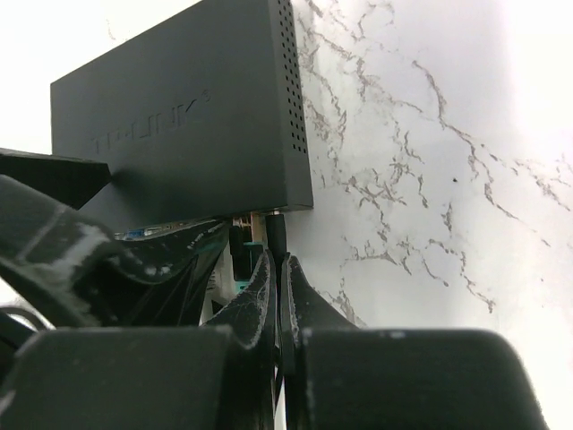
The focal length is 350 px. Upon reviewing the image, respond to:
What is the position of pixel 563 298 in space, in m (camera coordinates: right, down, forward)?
(0.091, 0.027, 0.113)

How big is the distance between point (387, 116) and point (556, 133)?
5.7cm

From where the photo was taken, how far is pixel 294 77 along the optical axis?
0.151 meters

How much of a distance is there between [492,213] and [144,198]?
0.489 ft

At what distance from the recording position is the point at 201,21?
0.513 feet

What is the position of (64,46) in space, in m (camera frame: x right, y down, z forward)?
(-0.162, -0.125, 0.255)

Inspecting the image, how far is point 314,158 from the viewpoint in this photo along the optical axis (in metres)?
0.157

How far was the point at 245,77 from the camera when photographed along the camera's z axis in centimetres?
14.4

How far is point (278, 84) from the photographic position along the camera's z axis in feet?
0.454

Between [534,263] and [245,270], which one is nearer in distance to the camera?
[534,263]

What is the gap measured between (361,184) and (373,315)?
0.054m

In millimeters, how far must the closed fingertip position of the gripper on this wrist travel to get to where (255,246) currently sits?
14

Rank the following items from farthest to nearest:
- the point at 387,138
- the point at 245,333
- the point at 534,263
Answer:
the point at 387,138 > the point at 534,263 > the point at 245,333

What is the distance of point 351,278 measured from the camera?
0.146 meters

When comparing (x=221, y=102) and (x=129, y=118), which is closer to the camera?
(x=221, y=102)

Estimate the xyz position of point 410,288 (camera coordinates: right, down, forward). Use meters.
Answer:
(0.049, 0.028, 0.135)

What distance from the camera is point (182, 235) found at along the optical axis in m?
0.116

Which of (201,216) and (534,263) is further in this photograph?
(201,216)

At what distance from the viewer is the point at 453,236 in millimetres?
129

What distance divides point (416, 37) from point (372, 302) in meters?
0.107

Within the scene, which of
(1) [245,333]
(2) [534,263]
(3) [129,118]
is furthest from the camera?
(3) [129,118]

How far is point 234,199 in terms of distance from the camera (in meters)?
0.144

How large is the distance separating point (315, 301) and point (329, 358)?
0.063 m

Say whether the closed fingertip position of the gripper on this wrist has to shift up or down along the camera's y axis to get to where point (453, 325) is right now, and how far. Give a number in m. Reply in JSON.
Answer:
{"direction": "down", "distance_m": 0.020}

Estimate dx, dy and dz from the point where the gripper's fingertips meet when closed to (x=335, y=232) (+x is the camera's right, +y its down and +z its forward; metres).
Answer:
(0.024, -0.014, 0.002)

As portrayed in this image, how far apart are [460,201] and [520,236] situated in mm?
22

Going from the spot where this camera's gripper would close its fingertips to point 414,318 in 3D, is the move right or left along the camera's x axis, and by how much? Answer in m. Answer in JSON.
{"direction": "right", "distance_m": 0.052}
